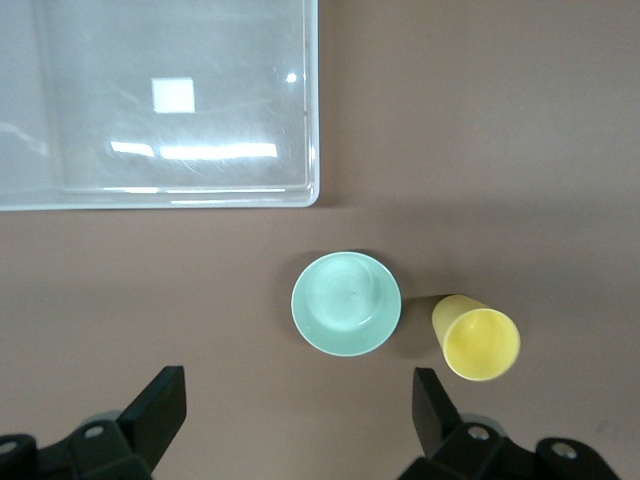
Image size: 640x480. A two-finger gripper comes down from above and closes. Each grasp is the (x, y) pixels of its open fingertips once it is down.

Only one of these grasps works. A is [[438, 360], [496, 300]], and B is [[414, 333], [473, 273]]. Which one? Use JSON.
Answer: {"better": "A", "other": "slips"}

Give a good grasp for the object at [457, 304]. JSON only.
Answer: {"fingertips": [[434, 353], [494, 300]]}

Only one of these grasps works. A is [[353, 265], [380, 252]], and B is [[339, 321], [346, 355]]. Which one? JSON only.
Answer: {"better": "B", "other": "off_balance"}

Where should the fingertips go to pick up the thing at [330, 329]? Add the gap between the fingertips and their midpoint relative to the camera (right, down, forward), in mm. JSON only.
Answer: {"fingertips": [[279, 314], [322, 290]], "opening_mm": 59, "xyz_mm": [-27, 69, 459]}

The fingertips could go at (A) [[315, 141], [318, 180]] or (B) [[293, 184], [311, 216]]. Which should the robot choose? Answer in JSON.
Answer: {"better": "B", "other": "too_narrow"}

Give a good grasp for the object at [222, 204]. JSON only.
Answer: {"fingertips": [[265, 197], [328, 167]]}

